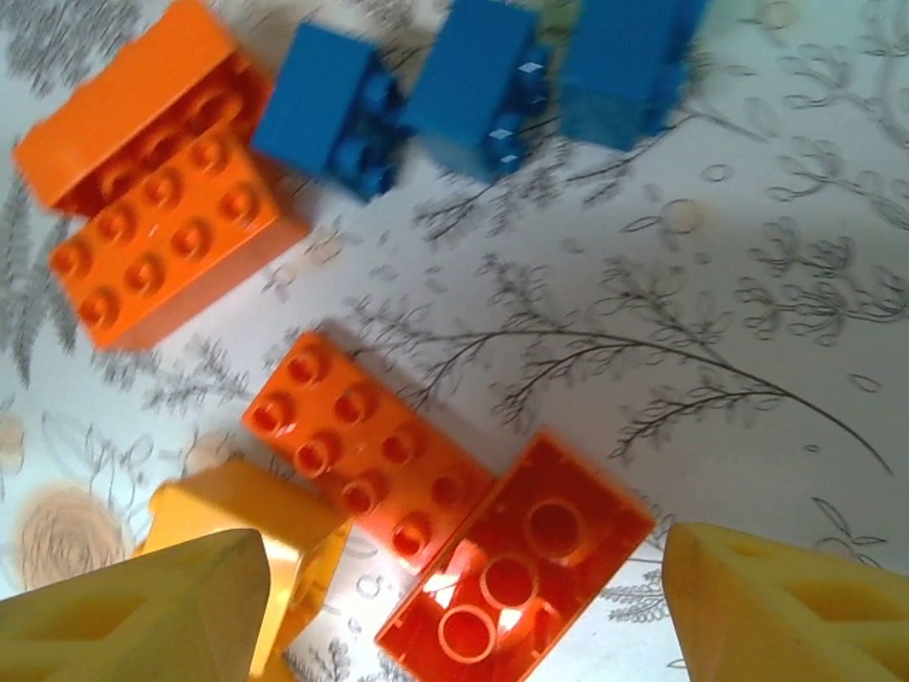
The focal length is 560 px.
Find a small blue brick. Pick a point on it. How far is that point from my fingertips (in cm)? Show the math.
Where the fingertips would meet: pixel (465, 552), depth ≈ 9.3 cm
Small blue brick: pixel (330, 121), depth ≈ 12.4 cm
Forward = object depth - fingertip depth = 12.4 - 9.3 = 3.1 cm
Right of the fingertips ≈ -3.0 cm
Down from the fingertips ≈ -8.5 cm
Distance = sqrt(forward^2 + right^2 + down^2) = sqrt(3.1^2 + (-3.0)^2 + (-8.5)^2) = 9.5 cm
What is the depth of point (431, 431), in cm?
14.2
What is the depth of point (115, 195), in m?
0.150
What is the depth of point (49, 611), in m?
0.065
